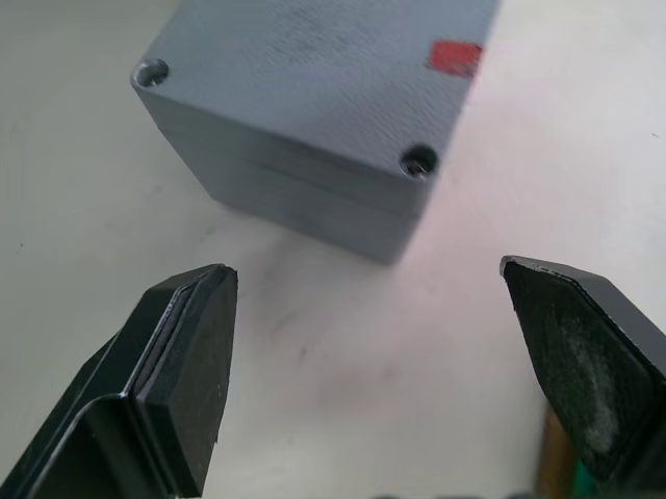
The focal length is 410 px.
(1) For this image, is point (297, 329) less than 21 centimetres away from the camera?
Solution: yes
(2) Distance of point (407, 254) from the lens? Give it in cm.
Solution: 14.1 centimetres.
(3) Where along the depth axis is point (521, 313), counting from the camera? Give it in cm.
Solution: The camera is 9.5 centimetres from point (521, 313).
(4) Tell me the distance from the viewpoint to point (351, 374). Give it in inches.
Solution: Somewhere near 5.1 inches.
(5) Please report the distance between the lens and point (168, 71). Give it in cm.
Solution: Somewhere near 9.4 centimetres.
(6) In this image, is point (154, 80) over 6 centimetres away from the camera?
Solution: yes
